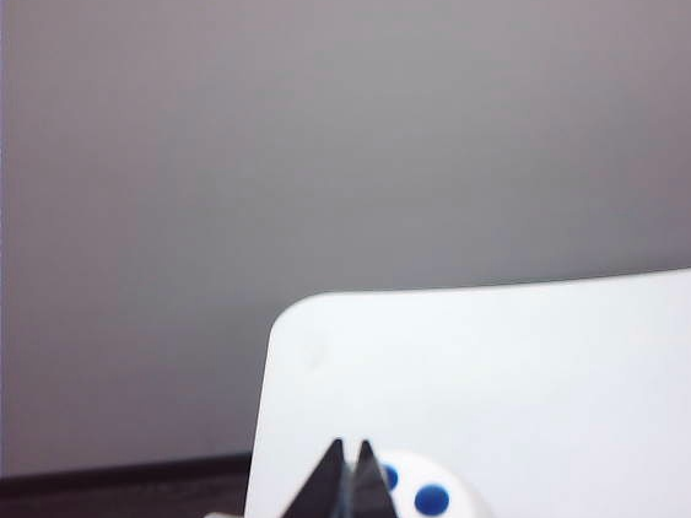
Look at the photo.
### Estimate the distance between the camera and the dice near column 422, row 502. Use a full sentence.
The dice near column 422, row 502 is at a depth of 9.4 in.

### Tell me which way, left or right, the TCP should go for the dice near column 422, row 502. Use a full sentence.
For alignment with the dice near column 422, row 502, the direction of travel is right.

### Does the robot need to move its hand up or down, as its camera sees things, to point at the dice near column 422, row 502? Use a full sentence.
In the wrist camera frame, the gripper points at the dice near column 422, row 502 by going down.

